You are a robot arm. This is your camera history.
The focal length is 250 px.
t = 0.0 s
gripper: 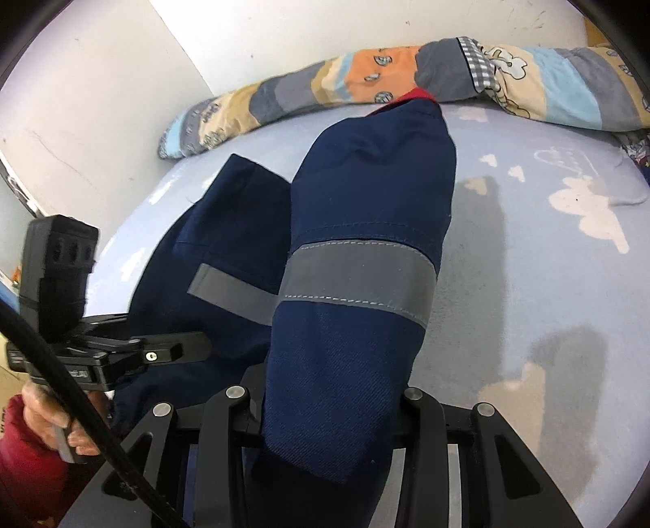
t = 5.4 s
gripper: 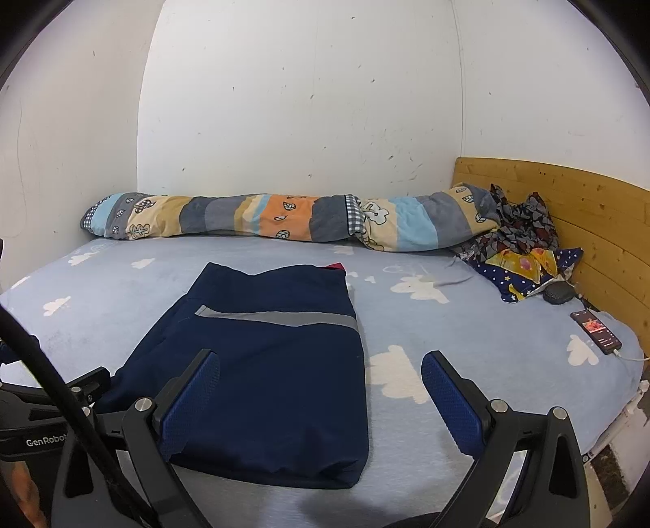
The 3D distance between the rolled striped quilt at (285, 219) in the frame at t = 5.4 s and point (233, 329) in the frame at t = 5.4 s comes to 55 centimetres.
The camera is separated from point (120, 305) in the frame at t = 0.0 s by 39 centimetres.
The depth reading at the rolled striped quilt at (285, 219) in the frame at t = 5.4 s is 77 centimetres.
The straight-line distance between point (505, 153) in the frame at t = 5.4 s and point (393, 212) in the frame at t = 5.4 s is 81 centimetres.
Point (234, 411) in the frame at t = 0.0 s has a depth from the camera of 7 centimetres.
